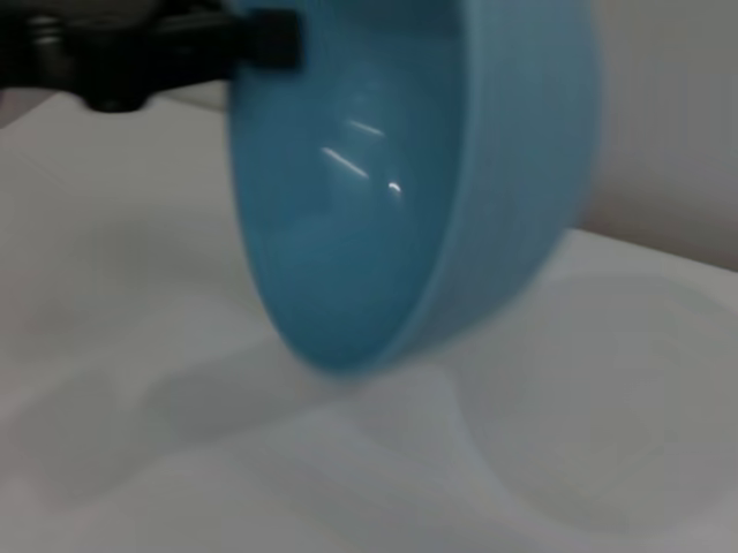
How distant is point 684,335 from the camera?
0.38 metres

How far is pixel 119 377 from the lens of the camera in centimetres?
45.7

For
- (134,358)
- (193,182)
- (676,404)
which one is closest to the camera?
(676,404)

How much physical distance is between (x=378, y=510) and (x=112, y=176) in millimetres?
434

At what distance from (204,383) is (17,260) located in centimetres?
25.0

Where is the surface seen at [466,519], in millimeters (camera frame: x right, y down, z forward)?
(43, 115, 336)

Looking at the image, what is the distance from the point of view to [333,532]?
34.6 centimetres

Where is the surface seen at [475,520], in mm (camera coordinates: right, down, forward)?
(47, 115, 334)

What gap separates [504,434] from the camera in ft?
1.19

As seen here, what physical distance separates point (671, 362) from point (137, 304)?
355mm

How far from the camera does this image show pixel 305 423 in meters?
0.40

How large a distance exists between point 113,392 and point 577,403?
284 millimetres

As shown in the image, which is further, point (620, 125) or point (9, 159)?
point (9, 159)

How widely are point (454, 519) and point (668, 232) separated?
24.1cm

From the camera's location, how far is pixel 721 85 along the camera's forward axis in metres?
0.36

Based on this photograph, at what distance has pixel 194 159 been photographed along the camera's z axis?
633mm

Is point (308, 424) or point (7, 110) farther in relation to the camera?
point (7, 110)

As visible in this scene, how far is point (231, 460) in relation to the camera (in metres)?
0.39

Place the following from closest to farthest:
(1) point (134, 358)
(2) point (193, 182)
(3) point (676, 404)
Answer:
1. (3) point (676, 404)
2. (1) point (134, 358)
3. (2) point (193, 182)

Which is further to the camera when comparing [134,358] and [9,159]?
[9,159]

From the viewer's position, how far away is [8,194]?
0.66 m

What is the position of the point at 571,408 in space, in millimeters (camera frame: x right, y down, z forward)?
(102, 68, 367)

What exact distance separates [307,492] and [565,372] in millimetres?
153
